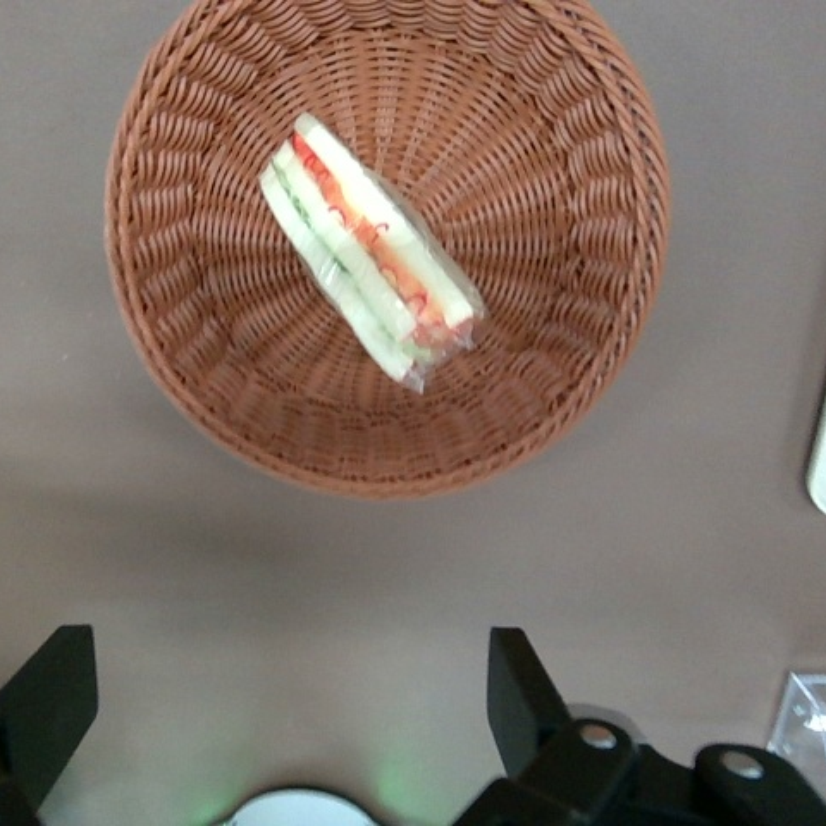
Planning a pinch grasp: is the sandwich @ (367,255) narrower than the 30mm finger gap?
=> No.
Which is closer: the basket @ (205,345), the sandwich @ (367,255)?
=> The sandwich is the nearer one.
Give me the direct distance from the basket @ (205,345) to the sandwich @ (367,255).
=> Somewhere around 6in.
